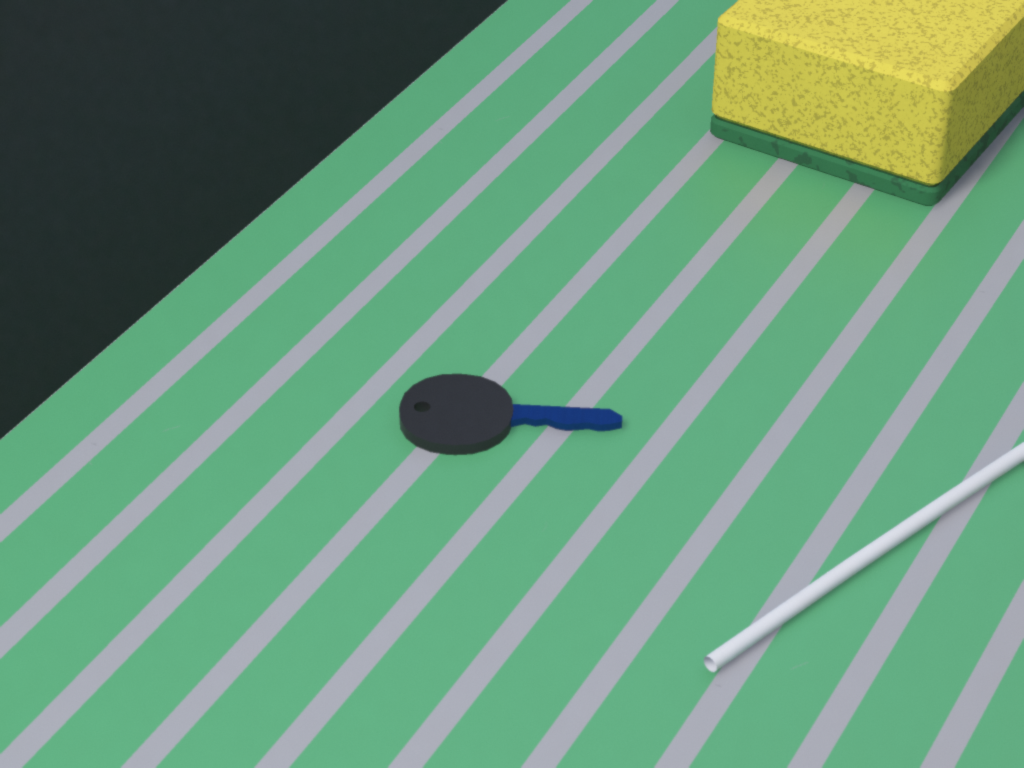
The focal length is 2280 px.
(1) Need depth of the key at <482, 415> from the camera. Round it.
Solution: 21 in
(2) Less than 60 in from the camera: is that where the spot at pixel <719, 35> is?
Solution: yes
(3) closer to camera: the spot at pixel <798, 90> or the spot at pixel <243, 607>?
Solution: the spot at pixel <243, 607>
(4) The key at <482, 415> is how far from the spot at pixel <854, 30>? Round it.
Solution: 6 in
